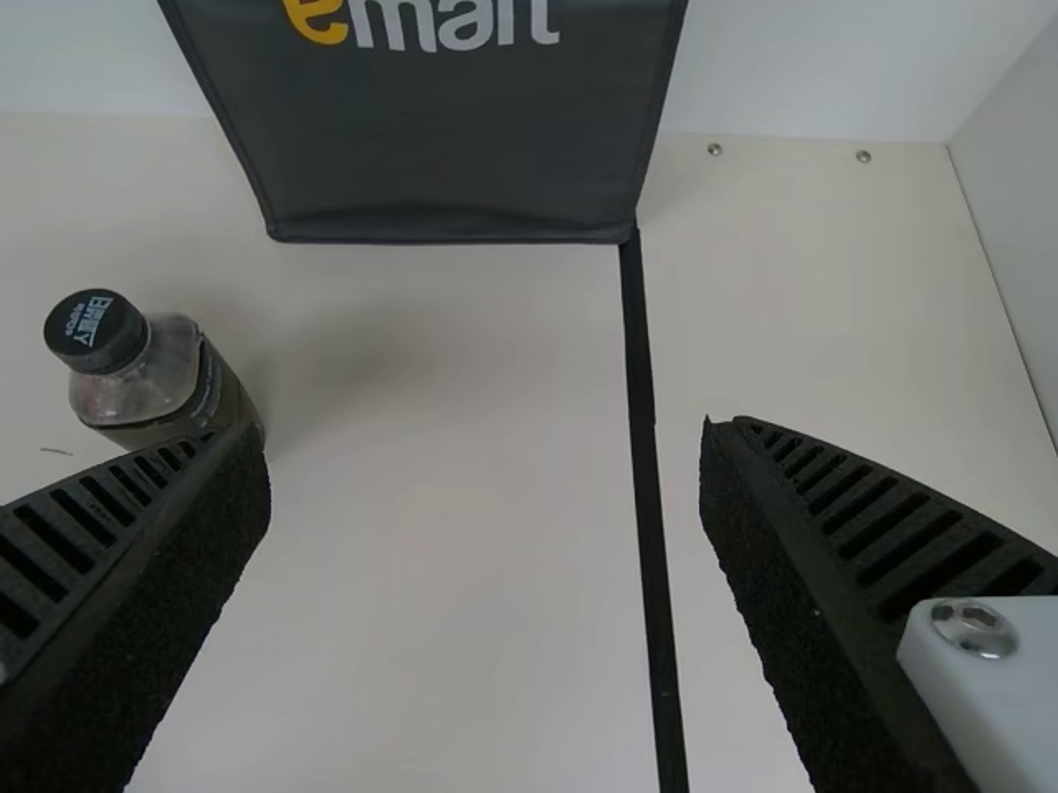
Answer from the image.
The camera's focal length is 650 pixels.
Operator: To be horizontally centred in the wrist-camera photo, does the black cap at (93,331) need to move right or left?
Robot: right
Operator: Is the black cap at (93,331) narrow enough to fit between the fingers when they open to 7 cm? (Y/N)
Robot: Y
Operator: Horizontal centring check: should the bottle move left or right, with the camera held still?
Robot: right
